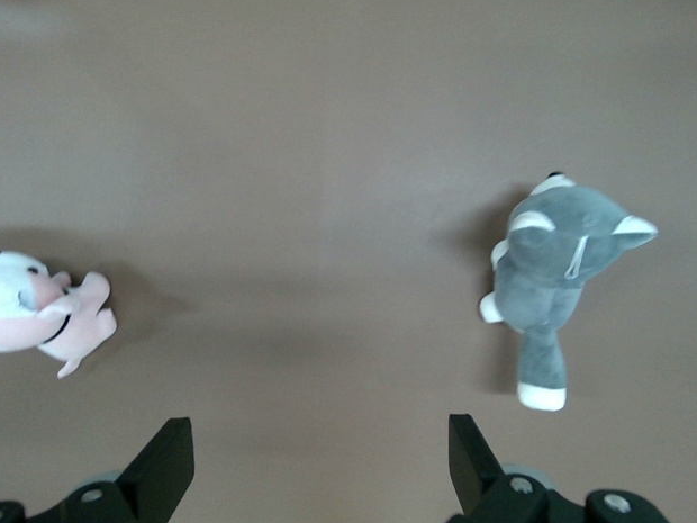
the pale plush at (44,315) depth: 19.0 inches
the pale plush at (44,315)–the point at (313,336) distance: 12.7 inches
estimated depth of the husky at (555,280): 18.5 inches
range to the point at (558,303): 19.8 inches
the point at (516,246) depth: 18.3 inches
the husky at (555,280) to the point at (258,456) dist: 18.7 inches
the point at (258,456) depth value: 24.9 inches
